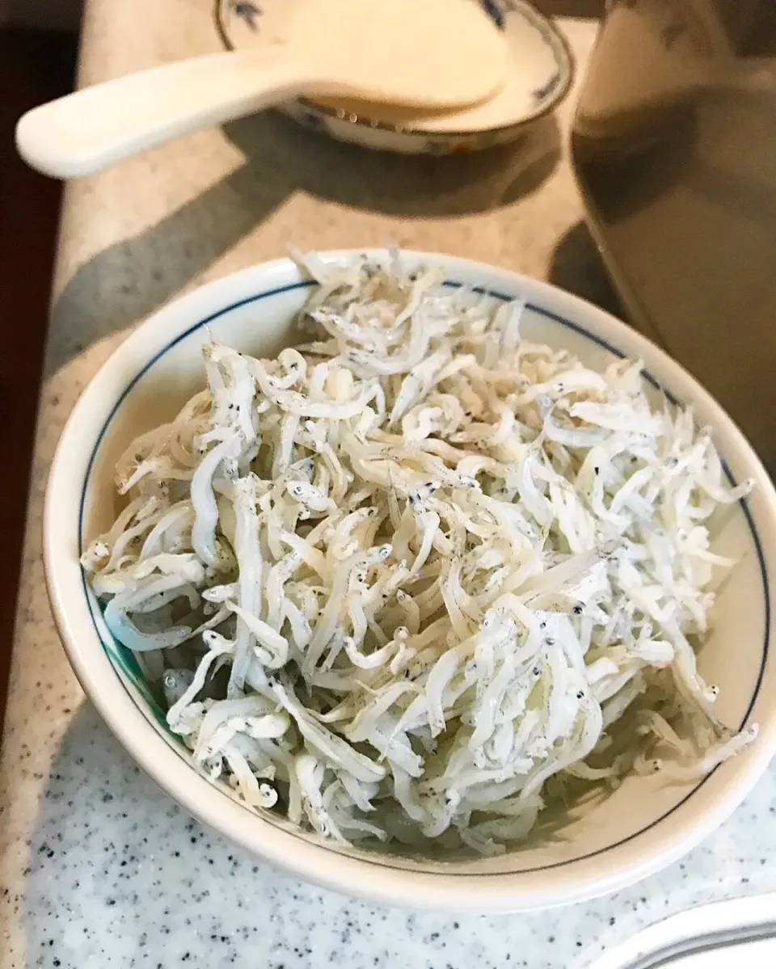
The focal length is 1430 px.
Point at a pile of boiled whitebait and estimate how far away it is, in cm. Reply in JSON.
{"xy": [421, 570], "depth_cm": 27.0}
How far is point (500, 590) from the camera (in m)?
0.265
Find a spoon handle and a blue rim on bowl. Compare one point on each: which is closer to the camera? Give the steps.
Spoon handle: at (153, 108), depth: about 32.2 cm
Blue rim on bowl: at (137, 676), depth: about 25.8 cm
Depths: 25.8 < 32.2
Closer to the camera: blue rim on bowl
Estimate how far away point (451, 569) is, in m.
0.263
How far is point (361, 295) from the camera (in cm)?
31.4
